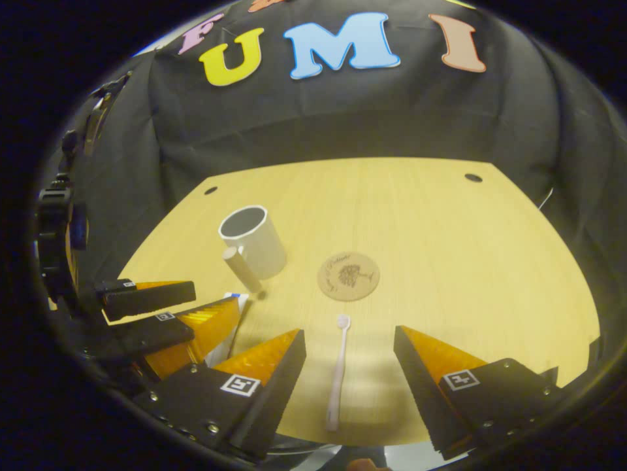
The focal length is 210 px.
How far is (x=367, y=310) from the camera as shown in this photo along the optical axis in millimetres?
222

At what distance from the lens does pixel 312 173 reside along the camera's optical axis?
0.574 m

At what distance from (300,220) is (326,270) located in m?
0.145

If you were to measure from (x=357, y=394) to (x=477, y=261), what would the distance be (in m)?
0.253

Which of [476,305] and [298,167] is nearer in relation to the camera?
[476,305]

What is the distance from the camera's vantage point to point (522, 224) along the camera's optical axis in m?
0.255

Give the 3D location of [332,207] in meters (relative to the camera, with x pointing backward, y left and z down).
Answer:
(-0.402, -0.036, -0.062)

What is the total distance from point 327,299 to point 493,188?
0.491 m

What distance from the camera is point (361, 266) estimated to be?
270mm

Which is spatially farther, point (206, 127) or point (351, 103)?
point (206, 127)

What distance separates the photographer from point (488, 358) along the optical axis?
127 millimetres

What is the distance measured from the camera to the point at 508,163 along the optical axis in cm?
40.7

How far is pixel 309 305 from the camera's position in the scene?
0.244 m

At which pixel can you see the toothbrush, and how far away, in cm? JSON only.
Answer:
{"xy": [337, 373], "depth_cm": 16.8}

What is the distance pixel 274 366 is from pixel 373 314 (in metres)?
0.155

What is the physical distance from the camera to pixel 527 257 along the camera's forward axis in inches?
7.92

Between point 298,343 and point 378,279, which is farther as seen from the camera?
point 378,279

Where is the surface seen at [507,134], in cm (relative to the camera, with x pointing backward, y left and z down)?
(-35.0, -56.1, -36.5)

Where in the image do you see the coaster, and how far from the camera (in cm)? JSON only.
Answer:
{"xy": [349, 277], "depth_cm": 26.0}
